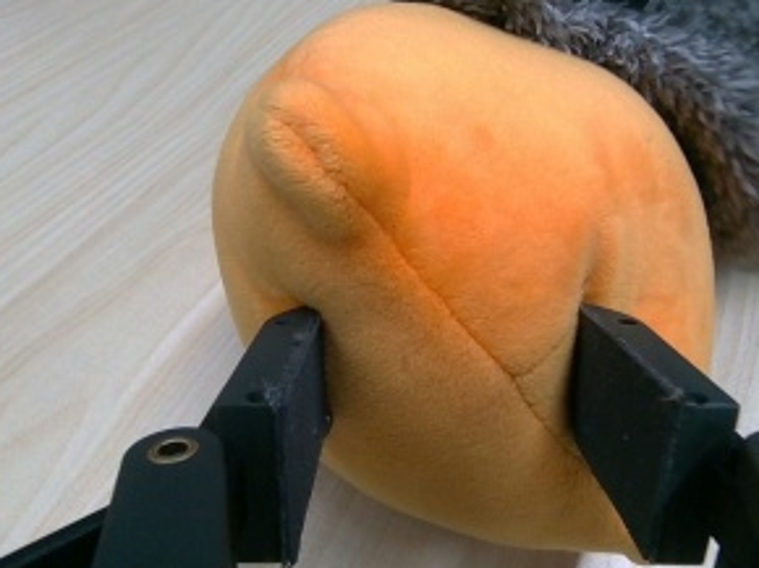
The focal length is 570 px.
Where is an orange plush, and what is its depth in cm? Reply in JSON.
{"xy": [456, 195], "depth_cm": 8.9}
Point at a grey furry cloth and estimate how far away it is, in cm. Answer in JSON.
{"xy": [757, 106], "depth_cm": 18.0}
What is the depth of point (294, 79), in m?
0.088
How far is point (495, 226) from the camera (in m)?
0.090
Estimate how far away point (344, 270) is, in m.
0.090
